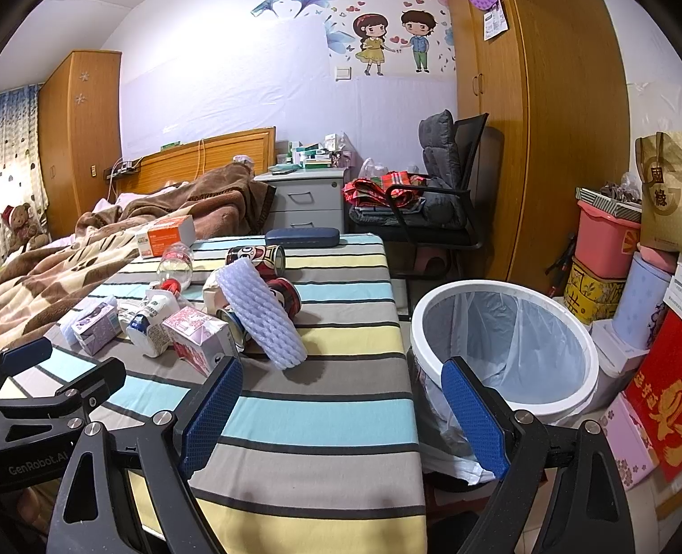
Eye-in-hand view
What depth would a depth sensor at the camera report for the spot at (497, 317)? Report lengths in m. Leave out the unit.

0.363

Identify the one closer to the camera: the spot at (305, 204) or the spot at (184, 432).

spot at (184, 432)

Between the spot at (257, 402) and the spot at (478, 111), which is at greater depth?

spot at (478, 111)

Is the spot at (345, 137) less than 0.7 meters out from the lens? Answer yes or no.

No

